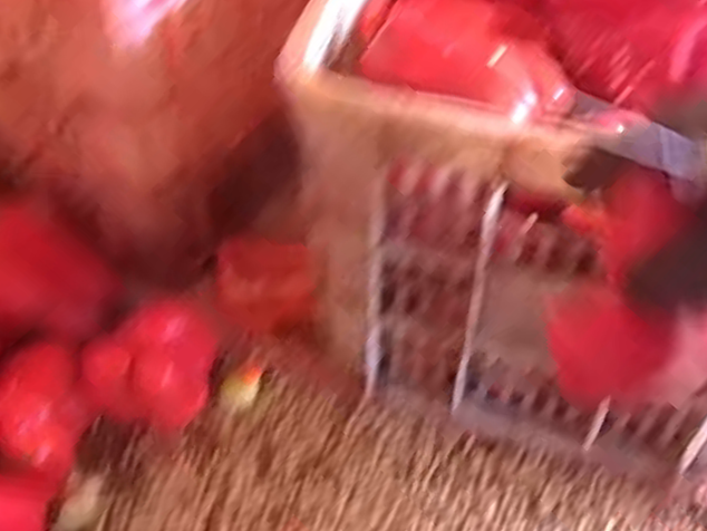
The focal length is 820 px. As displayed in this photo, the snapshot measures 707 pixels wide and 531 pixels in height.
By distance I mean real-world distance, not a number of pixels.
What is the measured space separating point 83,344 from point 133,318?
42mm

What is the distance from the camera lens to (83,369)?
0.591 meters

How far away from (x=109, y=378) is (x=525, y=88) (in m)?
0.357

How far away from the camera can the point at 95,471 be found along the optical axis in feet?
1.880

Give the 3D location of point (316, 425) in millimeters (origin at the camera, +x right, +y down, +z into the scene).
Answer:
(-27, 120, 628)

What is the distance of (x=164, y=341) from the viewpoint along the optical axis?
2.057 ft

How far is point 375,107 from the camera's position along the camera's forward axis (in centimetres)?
42.3

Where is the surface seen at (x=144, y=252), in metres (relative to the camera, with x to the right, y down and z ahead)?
(-0.162, -0.011, 0.644)

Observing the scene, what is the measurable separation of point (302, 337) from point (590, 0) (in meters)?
0.337

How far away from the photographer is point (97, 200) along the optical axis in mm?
631

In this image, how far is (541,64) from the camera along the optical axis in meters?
0.462

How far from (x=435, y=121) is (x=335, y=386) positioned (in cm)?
28.8

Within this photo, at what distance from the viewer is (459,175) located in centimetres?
43.6

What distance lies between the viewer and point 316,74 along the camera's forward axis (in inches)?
17.24

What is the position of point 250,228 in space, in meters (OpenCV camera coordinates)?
(-0.085, -0.032, 0.683)

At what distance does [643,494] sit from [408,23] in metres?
0.374

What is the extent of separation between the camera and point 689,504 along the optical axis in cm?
59.0

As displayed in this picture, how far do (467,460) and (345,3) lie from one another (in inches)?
13.27
